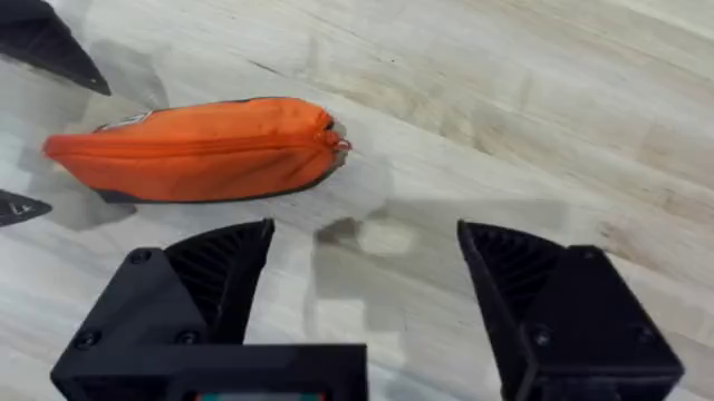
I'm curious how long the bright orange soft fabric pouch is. close to 9 in
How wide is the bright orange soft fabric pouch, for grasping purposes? About 3 in, judging by the image.
